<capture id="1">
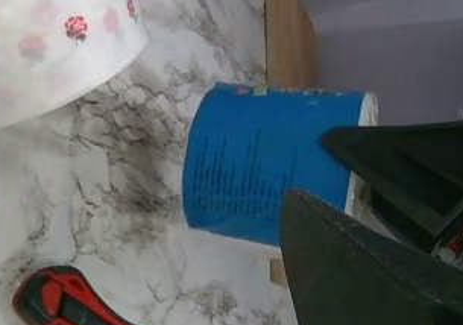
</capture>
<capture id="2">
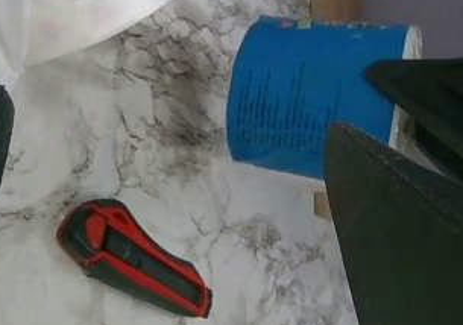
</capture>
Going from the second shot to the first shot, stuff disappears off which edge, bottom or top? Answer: Bottom
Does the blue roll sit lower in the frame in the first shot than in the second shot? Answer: Yes
